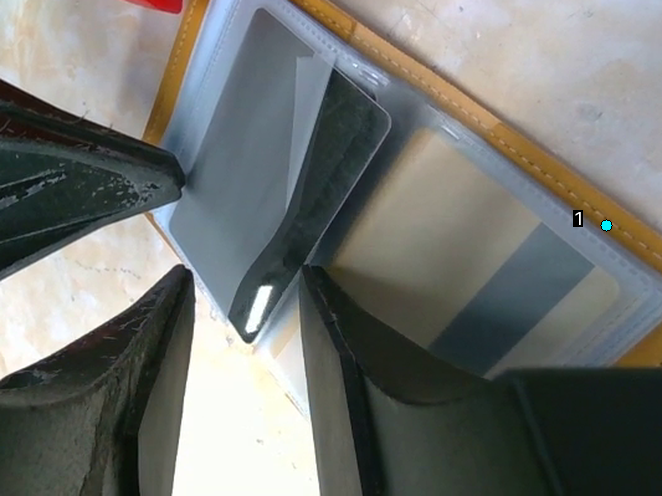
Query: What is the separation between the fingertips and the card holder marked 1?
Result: Right now, the card holder marked 1 is 8.6 cm from the gripper tips.
